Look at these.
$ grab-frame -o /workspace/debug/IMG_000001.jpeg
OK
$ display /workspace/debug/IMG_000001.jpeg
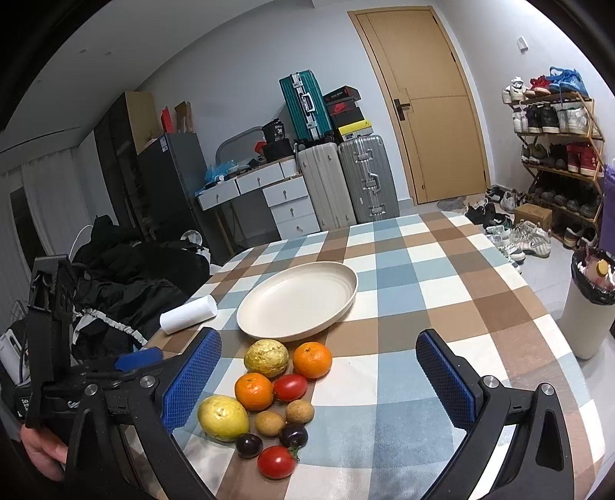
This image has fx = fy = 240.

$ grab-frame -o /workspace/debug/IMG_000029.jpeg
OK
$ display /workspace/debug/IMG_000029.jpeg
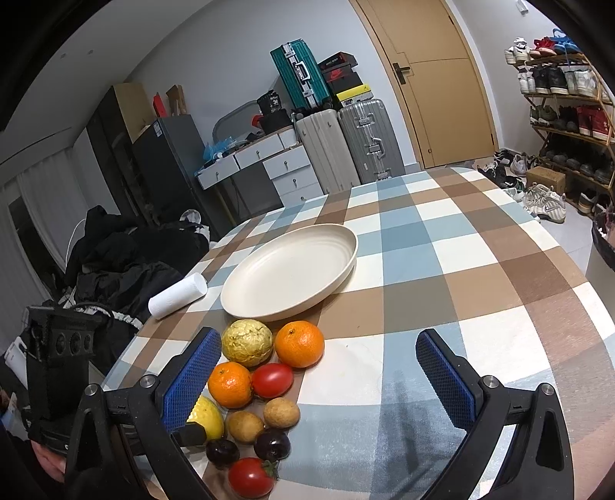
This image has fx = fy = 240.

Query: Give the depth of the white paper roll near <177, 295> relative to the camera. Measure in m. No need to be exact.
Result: 0.4 m.
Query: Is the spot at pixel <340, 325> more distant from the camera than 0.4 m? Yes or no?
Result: No.
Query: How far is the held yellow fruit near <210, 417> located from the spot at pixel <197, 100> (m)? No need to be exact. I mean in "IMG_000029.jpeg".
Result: 2.8 m.
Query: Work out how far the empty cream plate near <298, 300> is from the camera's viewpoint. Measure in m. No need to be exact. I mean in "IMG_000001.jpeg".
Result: 0.4 m.
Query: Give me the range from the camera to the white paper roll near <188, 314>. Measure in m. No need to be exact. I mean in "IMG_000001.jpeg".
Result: 0.4 m.
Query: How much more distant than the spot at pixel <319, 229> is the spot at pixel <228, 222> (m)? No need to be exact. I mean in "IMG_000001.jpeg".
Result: 0.3 m.
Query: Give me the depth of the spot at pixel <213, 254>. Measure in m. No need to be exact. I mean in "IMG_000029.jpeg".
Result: 0.6 m.
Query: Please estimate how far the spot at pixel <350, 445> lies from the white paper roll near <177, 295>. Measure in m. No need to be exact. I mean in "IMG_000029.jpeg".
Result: 0.4 m.
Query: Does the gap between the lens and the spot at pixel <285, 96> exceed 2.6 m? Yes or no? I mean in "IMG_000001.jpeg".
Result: No.
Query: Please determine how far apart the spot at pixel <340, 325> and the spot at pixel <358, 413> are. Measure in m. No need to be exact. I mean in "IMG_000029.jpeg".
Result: 0.1 m.
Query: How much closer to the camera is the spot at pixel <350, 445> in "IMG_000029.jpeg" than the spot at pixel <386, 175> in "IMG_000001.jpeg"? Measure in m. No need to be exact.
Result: 1.5 m.
